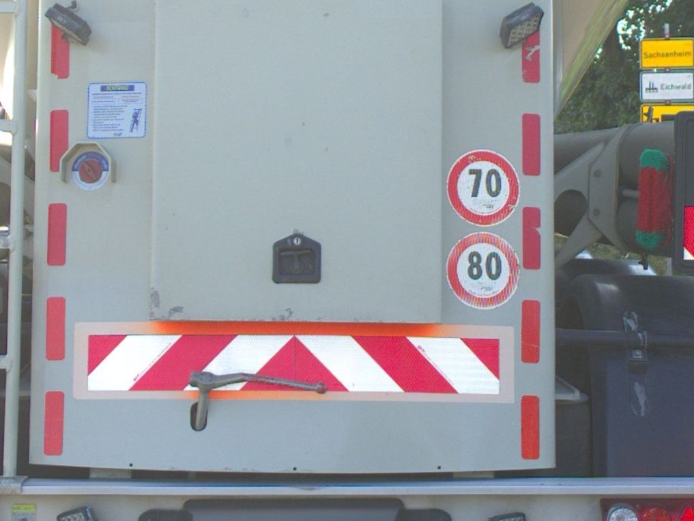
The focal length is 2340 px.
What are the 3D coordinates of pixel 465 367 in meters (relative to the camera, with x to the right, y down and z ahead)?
(0.30, 0.27, 5.92)

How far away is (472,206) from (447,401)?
1.62ft

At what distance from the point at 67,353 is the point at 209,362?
0.37 metres

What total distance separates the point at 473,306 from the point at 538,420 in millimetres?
339

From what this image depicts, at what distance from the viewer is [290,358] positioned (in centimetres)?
586

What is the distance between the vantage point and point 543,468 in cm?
593

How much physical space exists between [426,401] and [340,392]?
22cm

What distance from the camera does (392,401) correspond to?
19.2ft

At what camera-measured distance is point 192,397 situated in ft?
19.3

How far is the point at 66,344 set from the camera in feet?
19.5

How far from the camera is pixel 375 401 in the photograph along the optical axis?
5.86 m

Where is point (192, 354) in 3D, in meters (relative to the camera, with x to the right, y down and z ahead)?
(-0.39, 0.24, 5.90)

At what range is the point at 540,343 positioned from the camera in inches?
235

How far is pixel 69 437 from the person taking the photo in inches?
232

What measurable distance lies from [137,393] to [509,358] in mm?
942

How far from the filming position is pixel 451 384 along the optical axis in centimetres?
591

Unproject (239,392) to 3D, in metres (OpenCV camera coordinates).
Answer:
(-0.27, 0.33, 5.86)

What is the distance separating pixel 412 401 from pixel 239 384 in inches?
17.3
